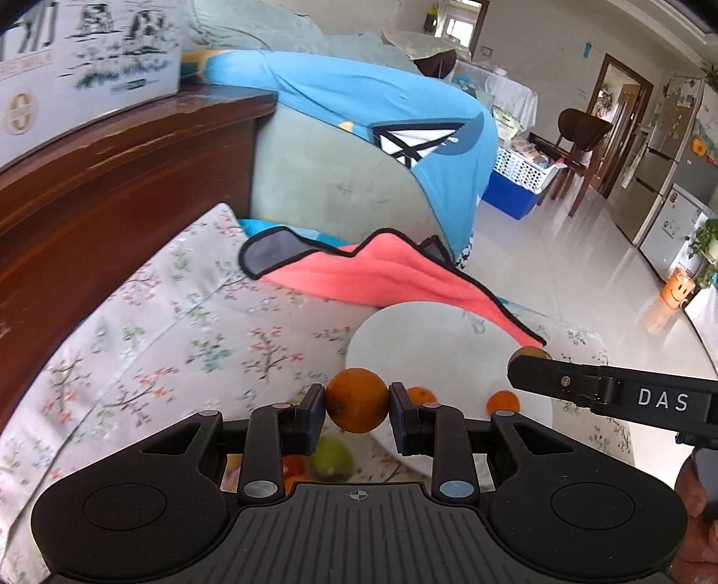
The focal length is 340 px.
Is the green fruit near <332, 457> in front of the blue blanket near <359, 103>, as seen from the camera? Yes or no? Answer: yes
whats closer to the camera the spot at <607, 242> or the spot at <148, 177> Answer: the spot at <148, 177>
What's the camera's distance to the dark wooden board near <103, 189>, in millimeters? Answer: approximately 203mm
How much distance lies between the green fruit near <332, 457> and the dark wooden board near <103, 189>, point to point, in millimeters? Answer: approximately 275mm
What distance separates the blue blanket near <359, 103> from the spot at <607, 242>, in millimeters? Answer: approximately 2541mm
